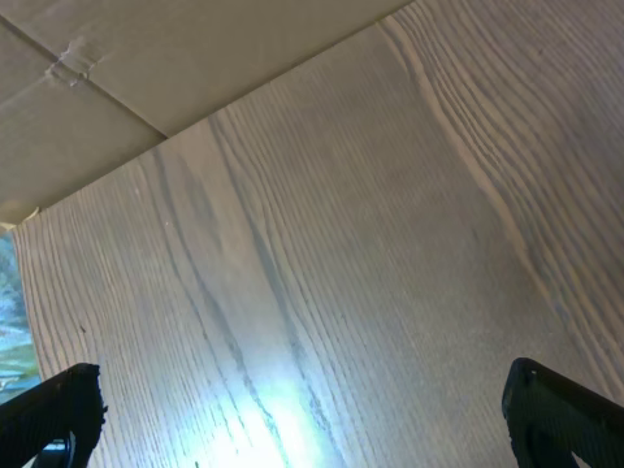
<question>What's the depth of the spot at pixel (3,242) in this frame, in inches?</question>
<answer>About 17.7 in.</answer>
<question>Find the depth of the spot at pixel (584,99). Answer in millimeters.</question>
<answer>About 346 mm.</answer>
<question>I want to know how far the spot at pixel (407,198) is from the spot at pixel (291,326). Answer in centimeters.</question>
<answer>About 14.6 cm.</answer>
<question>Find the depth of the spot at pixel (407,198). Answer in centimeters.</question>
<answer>About 36.0 cm.</answer>
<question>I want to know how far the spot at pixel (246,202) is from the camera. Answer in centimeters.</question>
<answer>About 39.3 cm.</answer>
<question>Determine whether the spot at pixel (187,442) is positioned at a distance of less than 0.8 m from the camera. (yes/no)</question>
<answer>Yes.</answer>
